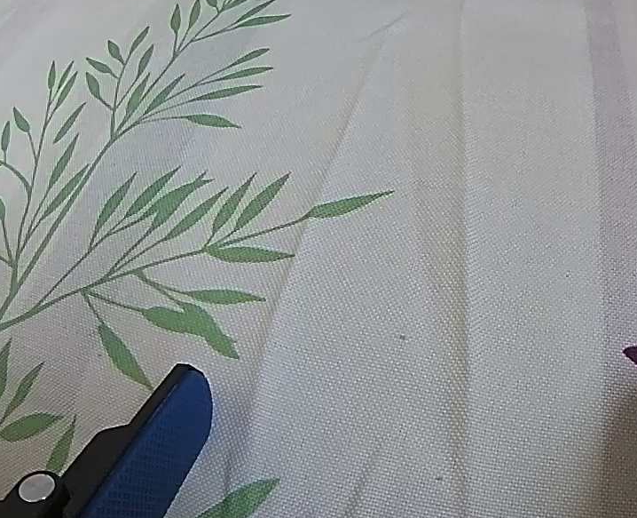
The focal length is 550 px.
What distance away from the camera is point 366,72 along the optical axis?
16.7 centimetres

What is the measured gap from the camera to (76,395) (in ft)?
0.408

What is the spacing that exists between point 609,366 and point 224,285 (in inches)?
3.59

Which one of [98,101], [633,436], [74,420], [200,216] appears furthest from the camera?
[98,101]

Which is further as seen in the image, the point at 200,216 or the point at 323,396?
the point at 200,216

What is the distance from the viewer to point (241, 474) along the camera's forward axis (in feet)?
0.357

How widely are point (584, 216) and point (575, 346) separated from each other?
3.6 cm

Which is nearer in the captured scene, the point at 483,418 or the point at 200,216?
the point at 483,418

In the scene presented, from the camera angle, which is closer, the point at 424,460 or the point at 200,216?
the point at 424,460

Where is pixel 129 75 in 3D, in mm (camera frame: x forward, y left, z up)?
(190, 74, 66)

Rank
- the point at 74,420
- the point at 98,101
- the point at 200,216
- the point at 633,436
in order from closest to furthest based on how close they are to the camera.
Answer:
1. the point at 633,436
2. the point at 74,420
3. the point at 200,216
4. the point at 98,101

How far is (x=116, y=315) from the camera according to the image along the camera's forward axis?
0.135 metres

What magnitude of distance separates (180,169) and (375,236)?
64mm

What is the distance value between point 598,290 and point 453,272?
0.113 feet

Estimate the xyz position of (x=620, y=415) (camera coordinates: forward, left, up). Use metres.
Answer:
(0.099, -0.061, -0.034)

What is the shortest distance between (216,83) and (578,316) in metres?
0.134

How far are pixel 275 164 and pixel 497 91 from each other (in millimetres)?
70

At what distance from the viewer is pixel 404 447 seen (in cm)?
10.6

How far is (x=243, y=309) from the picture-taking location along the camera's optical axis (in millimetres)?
129

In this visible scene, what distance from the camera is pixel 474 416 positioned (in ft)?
0.348

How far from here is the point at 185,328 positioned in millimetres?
129

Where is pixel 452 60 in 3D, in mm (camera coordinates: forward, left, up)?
(164, -42, 63)

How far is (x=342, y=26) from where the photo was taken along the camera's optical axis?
0.600ft
